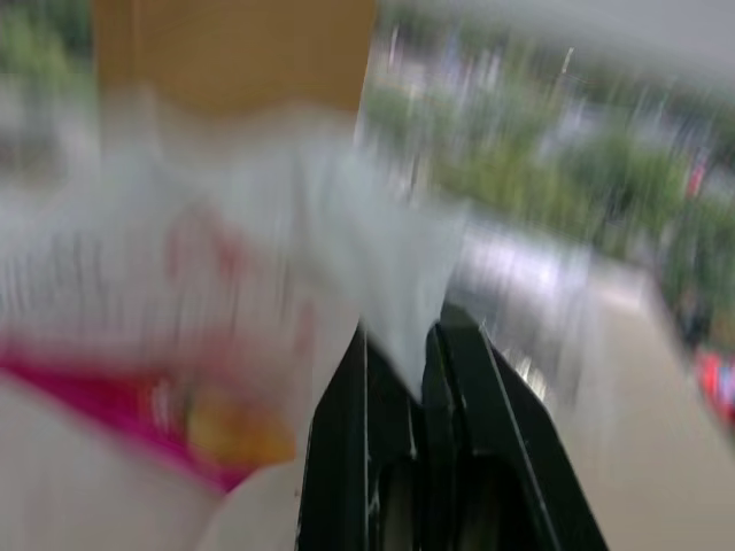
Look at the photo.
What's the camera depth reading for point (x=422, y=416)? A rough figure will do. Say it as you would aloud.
Six centimetres
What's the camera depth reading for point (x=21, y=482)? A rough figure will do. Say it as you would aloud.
Sixteen centimetres
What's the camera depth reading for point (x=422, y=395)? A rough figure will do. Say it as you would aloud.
Six centimetres
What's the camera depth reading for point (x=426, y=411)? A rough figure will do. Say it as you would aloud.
Six centimetres
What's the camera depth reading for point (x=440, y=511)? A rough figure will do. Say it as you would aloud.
Six centimetres
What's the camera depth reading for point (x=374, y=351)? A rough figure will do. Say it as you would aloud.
Seven centimetres
